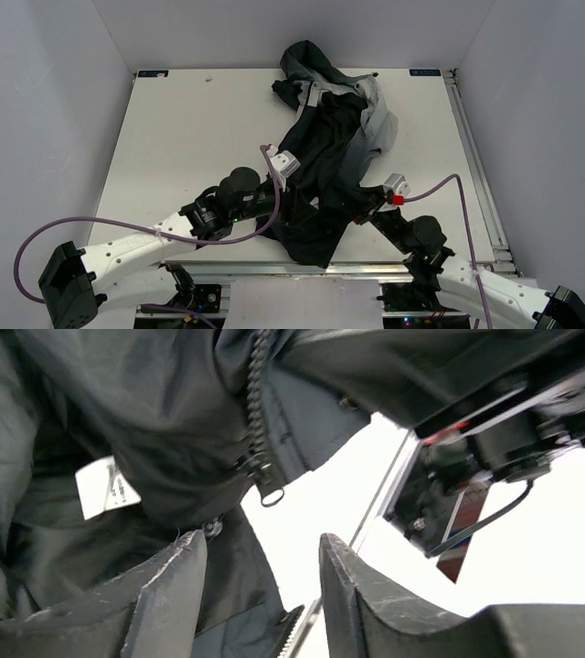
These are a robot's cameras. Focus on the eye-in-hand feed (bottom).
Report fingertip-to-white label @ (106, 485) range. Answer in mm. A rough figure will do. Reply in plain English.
The white label @ (106, 485) is 169mm away.
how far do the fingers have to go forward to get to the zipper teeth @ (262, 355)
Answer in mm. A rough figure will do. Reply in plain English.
Looks like 49mm.
